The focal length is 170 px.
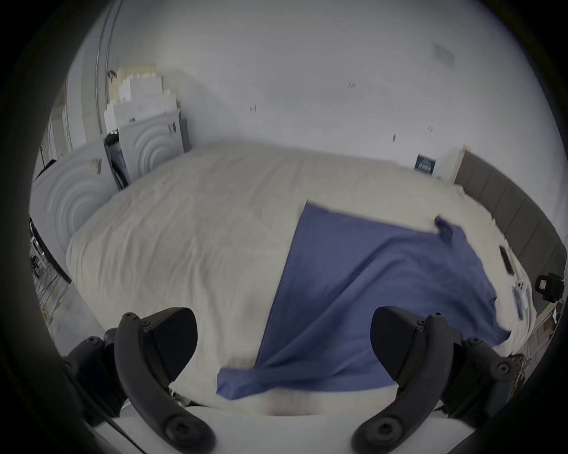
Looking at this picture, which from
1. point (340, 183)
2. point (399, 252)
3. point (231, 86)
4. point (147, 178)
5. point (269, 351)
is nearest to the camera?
point (269, 351)

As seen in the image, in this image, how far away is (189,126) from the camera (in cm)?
110.9

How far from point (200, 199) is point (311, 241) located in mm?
372

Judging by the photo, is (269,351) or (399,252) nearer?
(269,351)

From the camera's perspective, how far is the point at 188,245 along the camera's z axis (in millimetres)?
344

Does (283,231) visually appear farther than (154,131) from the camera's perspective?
No

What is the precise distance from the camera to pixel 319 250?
347 millimetres

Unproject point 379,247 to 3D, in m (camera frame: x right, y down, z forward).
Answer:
(0.218, 0.046, 0.344)

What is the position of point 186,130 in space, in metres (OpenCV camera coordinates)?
(-0.842, -0.839, 1.130)

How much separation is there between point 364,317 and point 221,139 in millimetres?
1399

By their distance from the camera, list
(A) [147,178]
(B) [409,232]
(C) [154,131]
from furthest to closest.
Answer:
(C) [154,131] → (A) [147,178] → (B) [409,232]

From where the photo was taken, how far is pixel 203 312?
0.773ft

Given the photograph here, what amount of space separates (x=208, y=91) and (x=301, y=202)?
4.010ft

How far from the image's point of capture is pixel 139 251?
0.316 metres

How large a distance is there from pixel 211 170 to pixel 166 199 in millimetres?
251

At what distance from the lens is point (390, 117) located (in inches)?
31.12

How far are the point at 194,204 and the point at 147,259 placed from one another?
222mm

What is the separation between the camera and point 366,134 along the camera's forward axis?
91.4cm

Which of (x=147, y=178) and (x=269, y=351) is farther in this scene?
(x=147, y=178)

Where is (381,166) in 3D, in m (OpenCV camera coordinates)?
(0.561, -0.354, 0.826)

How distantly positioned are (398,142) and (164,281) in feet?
4.486

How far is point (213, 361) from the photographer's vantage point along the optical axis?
17.8cm

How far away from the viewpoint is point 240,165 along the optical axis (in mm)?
708
